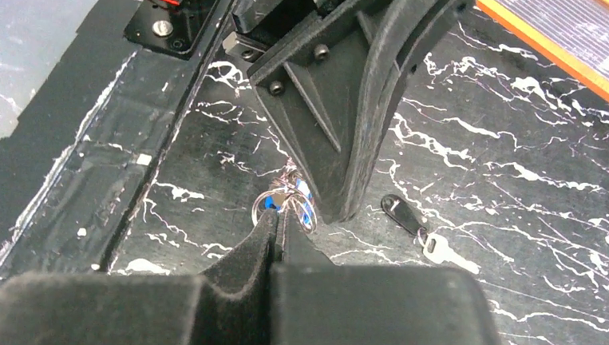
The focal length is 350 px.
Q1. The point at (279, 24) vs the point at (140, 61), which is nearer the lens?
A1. point at (279, 24)

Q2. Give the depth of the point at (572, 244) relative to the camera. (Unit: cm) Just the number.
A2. 33.5

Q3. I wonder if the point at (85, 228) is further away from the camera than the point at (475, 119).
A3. nope

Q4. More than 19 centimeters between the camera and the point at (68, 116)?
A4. yep

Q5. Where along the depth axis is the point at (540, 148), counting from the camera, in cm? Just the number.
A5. 37.9

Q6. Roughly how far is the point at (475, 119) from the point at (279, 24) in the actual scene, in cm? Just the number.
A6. 29.5

